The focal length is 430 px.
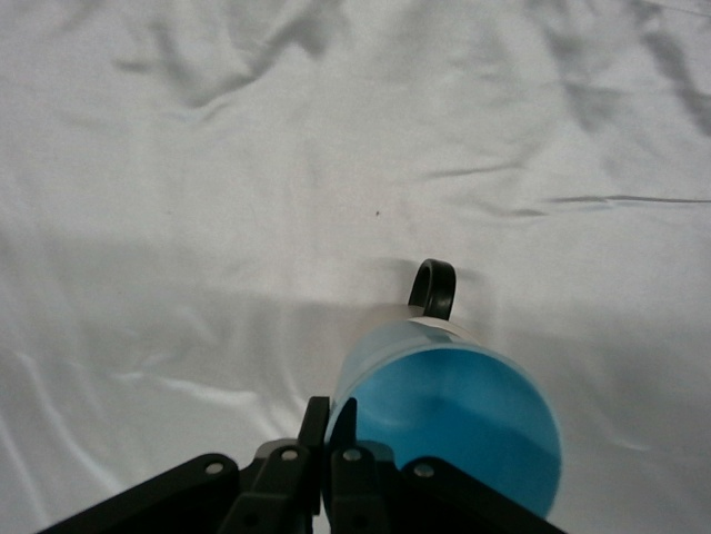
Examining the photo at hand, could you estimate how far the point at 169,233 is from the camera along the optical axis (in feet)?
1.046

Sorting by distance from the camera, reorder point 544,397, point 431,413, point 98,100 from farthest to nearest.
point 98,100
point 431,413
point 544,397

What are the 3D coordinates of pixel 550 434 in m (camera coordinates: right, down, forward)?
(0.065, 0.055, 0.146)

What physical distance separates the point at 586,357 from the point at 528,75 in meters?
0.219

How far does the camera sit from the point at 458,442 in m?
0.188

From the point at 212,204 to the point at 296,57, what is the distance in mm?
123

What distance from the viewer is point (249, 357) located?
327mm

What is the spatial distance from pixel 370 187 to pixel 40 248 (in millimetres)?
250

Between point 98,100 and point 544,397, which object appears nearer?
point 544,397

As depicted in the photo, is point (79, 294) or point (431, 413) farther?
point (79, 294)

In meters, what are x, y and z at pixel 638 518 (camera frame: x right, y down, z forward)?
(0.225, 0.199, 0.345)

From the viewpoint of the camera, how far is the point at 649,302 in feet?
1.084

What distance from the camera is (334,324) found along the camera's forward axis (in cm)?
32.6

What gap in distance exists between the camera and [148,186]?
1.037ft

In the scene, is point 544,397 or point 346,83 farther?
point 346,83

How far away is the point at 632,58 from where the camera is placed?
0.315 metres

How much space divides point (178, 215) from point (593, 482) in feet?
1.264

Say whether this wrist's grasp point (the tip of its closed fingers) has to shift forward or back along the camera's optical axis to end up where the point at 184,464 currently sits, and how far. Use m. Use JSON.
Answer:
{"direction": "back", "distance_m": 0.052}

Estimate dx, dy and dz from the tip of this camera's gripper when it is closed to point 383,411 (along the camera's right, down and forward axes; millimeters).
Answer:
(22, 5, 43)

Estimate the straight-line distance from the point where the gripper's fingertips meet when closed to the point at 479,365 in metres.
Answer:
0.071

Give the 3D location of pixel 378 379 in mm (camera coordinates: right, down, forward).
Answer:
(9, 53, 211)

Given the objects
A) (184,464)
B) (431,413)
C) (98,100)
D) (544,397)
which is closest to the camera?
(184,464)

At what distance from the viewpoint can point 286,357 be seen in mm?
328

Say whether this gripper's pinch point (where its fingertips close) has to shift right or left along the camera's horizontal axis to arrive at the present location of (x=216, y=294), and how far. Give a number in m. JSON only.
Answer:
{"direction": "left", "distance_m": 0.097}

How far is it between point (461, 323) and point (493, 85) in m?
0.178

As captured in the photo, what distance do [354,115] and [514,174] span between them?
12.7cm

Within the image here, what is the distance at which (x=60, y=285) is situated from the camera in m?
0.320
